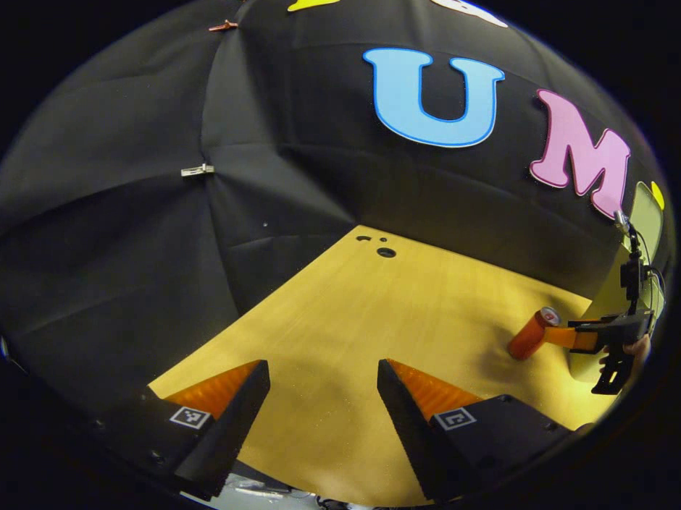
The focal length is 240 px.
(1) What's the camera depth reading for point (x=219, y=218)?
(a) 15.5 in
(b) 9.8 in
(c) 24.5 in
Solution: c
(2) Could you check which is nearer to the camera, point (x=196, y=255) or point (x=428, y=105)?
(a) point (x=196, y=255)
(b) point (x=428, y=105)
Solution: b
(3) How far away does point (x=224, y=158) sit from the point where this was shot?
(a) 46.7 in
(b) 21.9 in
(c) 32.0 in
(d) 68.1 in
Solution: b
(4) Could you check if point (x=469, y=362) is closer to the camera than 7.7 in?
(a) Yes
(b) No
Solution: b
